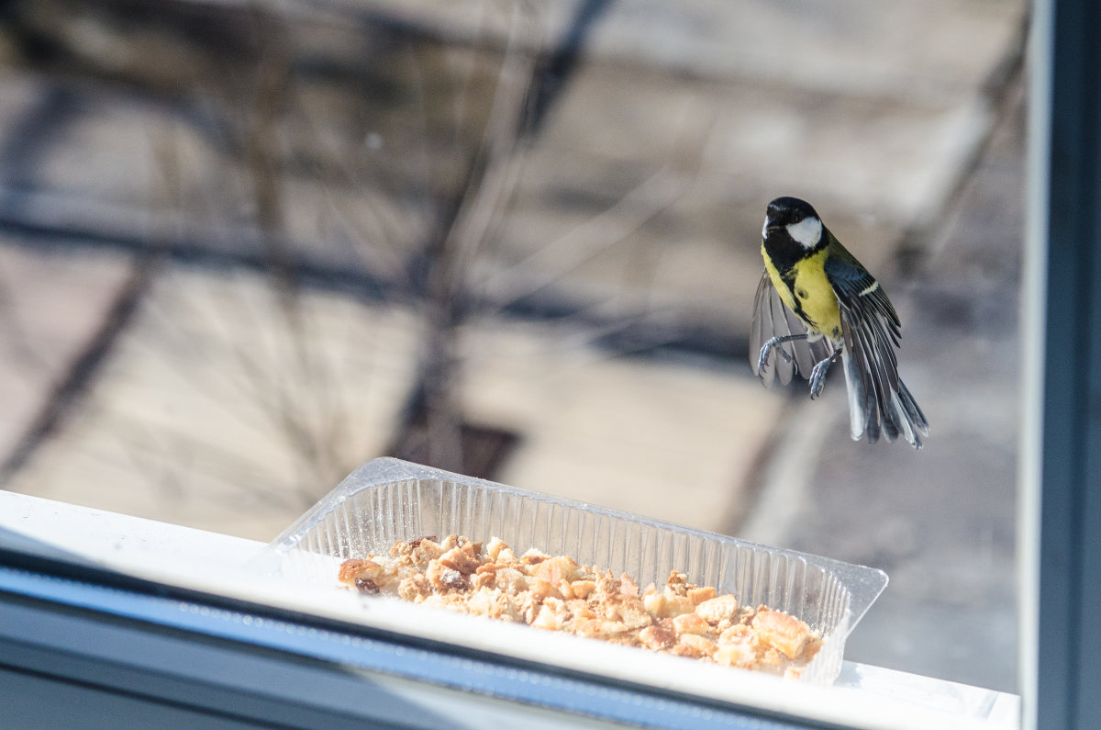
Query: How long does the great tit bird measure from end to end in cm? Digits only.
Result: 12.8
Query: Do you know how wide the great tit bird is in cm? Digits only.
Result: 7.1
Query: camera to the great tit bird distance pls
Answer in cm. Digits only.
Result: 75.2
